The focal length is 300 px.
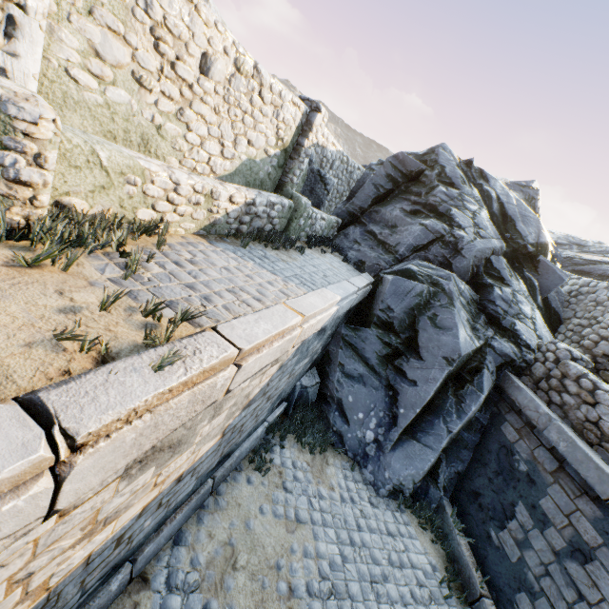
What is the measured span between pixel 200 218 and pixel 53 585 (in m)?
4.49

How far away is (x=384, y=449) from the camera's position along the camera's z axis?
700 centimetres

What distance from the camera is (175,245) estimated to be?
438 cm

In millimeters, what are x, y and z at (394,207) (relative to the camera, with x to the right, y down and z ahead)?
(2965, -3184, 10039)

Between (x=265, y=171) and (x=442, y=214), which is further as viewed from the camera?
(x=442, y=214)

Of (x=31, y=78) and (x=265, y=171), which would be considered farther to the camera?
(x=265, y=171)

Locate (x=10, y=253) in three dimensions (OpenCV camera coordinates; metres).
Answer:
(-2.48, -0.43, 2.58)

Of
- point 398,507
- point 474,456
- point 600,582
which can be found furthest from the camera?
point 474,456

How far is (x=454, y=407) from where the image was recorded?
22.9ft

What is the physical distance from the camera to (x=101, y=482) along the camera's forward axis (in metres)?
1.95

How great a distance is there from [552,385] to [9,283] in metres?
8.87

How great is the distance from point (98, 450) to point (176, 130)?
4.76m

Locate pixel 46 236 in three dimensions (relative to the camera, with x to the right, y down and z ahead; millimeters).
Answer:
(-2438, -642, 2873)

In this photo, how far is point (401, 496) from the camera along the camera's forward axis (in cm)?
659

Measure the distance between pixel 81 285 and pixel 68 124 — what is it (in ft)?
7.52

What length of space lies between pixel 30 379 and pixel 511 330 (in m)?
8.90

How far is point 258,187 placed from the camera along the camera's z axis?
7363 mm

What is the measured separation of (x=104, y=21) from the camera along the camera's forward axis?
3.30 meters

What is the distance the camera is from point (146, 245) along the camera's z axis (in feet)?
12.9

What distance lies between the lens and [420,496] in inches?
271

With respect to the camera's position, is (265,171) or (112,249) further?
(265,171)

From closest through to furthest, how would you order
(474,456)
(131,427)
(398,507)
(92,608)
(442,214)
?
1. (131,427)
2. (92,608)
3. (398,507)
4. (474,456)
5. (442,214)

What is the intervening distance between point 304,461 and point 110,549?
416 cm
